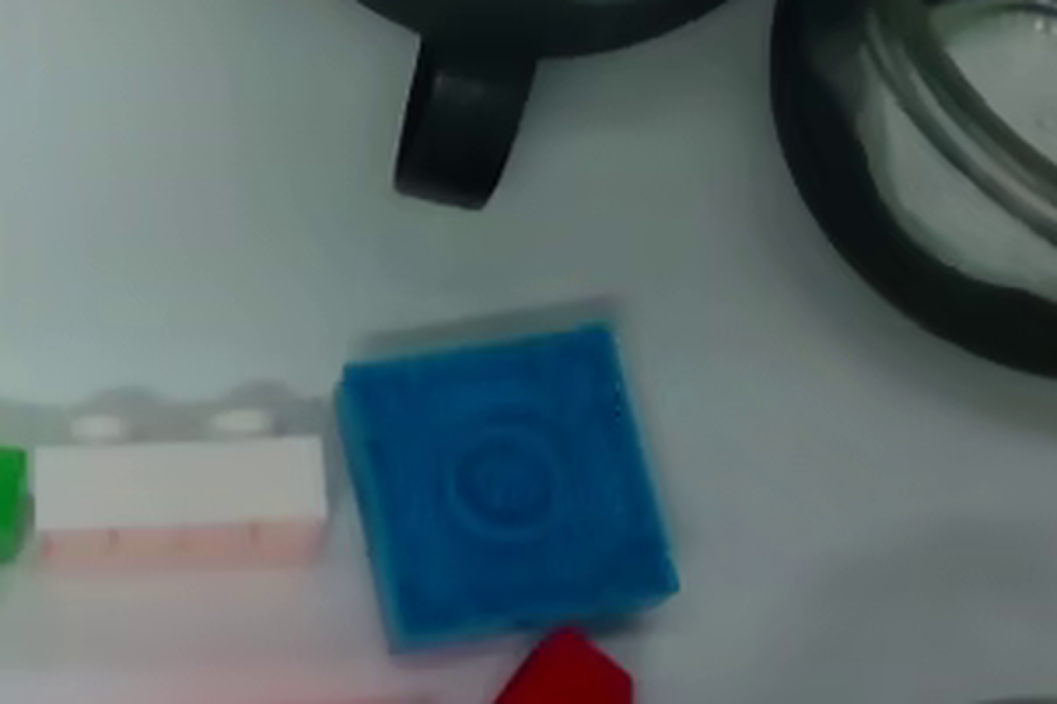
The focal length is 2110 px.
Prompt: Find the true width of the blue block.
A: 4.9 in
B: 0.6 in
C: 2.5 in
D: 1.3 in
Response: D

Prompt: Depth estimate for the blue block, please.
A: 9.2 in
B: 14.7 in
Response: A

